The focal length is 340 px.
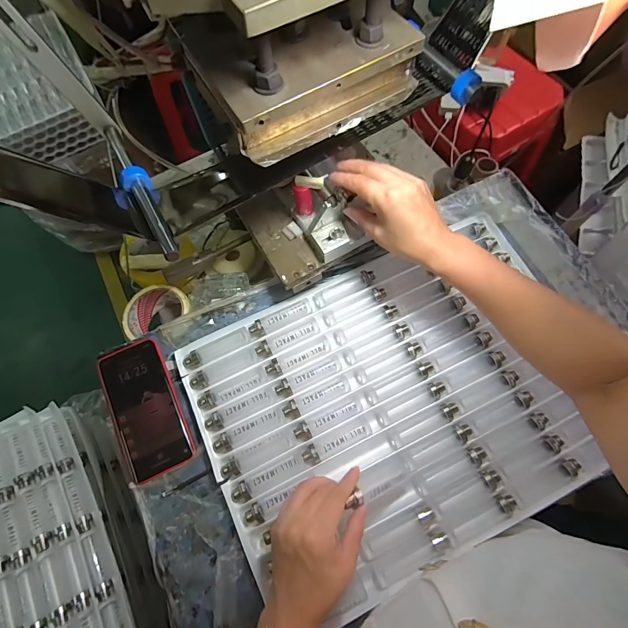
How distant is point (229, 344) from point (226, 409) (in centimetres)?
8.3

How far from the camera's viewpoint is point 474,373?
403 mm

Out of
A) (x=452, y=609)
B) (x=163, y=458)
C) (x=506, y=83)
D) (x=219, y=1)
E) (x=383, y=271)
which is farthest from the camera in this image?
(x=506, y=83)

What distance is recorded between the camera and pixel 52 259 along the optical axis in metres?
1.292

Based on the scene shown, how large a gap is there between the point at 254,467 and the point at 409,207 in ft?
1.040

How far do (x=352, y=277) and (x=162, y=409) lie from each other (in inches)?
11.41

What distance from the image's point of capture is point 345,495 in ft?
1.006

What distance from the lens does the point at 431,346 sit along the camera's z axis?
1.355ft

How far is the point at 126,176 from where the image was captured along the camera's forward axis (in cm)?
31.9

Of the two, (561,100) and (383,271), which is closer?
(383,271)

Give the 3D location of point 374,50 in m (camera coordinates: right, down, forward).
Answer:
(0.048, -0.211, 0.282)

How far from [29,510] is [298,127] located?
0.579 meters

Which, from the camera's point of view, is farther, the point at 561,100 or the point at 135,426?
the point at 561,100

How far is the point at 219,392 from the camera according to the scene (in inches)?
15.50

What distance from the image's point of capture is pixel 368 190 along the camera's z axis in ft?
1.064

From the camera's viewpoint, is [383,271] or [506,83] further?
[506,83]

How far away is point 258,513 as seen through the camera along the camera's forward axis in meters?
0.349

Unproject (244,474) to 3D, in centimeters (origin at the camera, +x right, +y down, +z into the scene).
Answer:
(-7.8, 18.1, 36.4)

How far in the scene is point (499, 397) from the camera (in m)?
0.392

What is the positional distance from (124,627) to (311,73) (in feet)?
2.107

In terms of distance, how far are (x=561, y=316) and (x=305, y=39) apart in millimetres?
326

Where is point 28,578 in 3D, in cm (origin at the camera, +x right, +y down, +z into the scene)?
(-36.5, 33.9, 40.3)

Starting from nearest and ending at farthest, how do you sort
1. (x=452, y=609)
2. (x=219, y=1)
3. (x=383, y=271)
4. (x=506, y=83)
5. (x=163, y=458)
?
(x=219, y=1) → (x=452, y=609) → (x=163, y=458) → (x=383, y=271) → (x=506, y=83)
